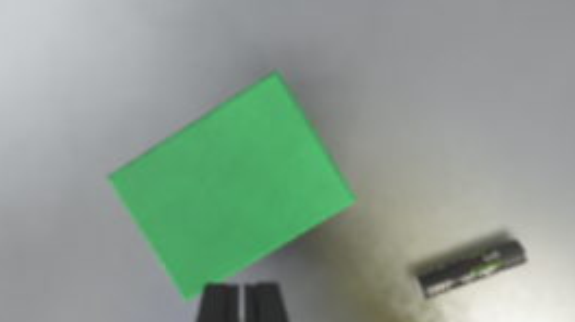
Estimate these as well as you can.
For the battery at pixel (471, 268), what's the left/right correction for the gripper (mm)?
Right: 95 millimetres.
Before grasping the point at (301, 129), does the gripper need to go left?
No.
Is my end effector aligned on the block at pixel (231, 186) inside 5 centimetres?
Yes.
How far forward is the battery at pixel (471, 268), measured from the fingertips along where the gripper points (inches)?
4.1 inches.
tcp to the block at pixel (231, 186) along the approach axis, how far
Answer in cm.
8.7 centimetres.
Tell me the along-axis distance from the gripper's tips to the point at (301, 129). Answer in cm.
9.4 centimetres.
